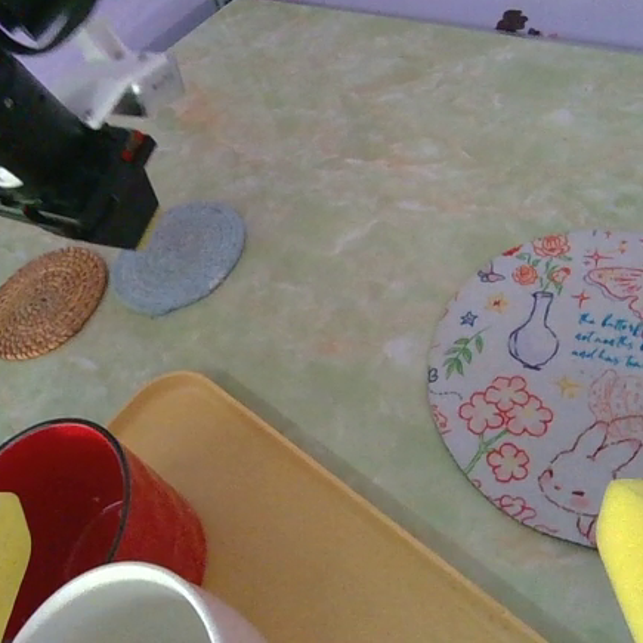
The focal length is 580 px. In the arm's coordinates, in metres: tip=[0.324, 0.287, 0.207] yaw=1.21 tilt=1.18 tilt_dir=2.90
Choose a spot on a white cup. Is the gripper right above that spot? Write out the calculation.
White cup: at (138, 606)
Where the gripper would land: below the picture
Gap right in the picture ≈ -0.095 m
Gap up in the picture ≈ 0.017 m
Picture right, in the arm's axes = (cos(yaw), sin(yaw)) = (cos(1.21), sin(1.21)) = (0.353, 0.936)
Picture up, in the arm's axes = (-sin(yaw), cos(yaw)) = (-0.936, 0.353)
Move = gap right · picture right + gap up · picture up = -0.095 · (0.353, 0.936) + 0.017 · (-0.936, 0.353) = (-0.049, -0.083) m
Goal = tip + move = (0.324, 0.287) + (-0.049, -0.083) = (0.275, 0.204) m
Length of the move = √((-0.049)² + (-0.083)²) = 0.096 m
Lined up (within 0.02 m)? 0.096 ≥ 0.02, so no
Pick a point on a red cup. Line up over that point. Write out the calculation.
Red cup: at (79, 498)
Where the gripper would land: below the picture
Gap right in the picture ≈ -0.167 m
Gap up in the picture ≈ 0.082 m
Picture right, in the arm's axes = (cos(yaw), sin(yaw)) = (cos(1.21), sin(1.21)) = (0.353, 0.936)
Picture up, in the arm's axes = (-sin(yaw), cos(yaw)) = (-0.936, 0.353)
Move = gap right · picture right + gap up · picture up = -0.167 · (0.353, 0.936) + 0.082 · (-0.936, 0.353) = (-0.136, -0.127) m
Goal = tip + move = (0.324, 0.287) + (-0.136, -0.127) = (0.188, 0.160) m
Length of the move = √((-0.136)² + (-0.127)²) = 0.186 m
Lined up before moving (within 0.02 m)? 0.186 ≥ 0.02, so no
